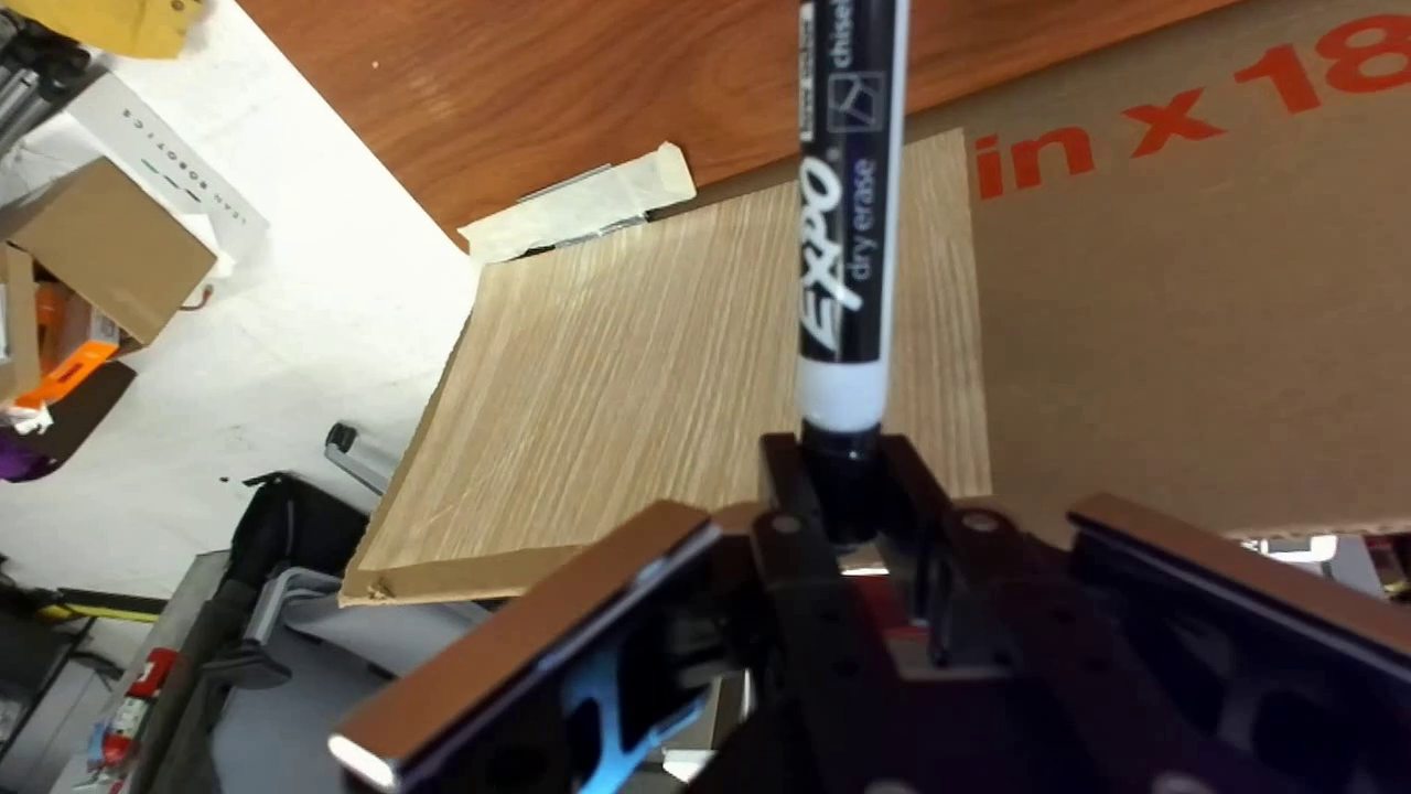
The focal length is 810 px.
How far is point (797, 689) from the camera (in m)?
0.086
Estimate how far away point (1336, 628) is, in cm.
9.5
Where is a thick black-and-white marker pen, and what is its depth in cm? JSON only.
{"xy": [850, 169], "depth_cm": 13.2}
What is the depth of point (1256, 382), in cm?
18.2
